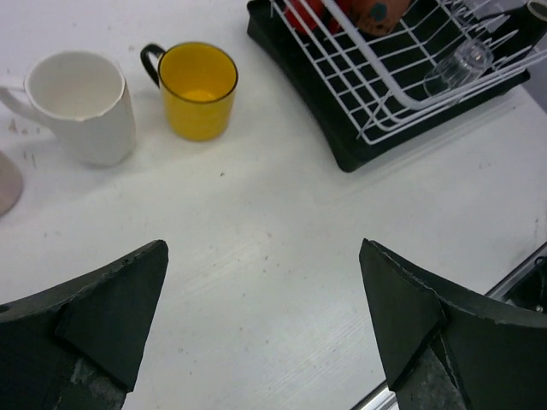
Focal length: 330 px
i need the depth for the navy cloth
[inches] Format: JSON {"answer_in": null}
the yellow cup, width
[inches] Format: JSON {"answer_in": 3.1}
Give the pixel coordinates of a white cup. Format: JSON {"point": [82, 107]}
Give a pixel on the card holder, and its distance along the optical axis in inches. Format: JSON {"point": null, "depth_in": null}
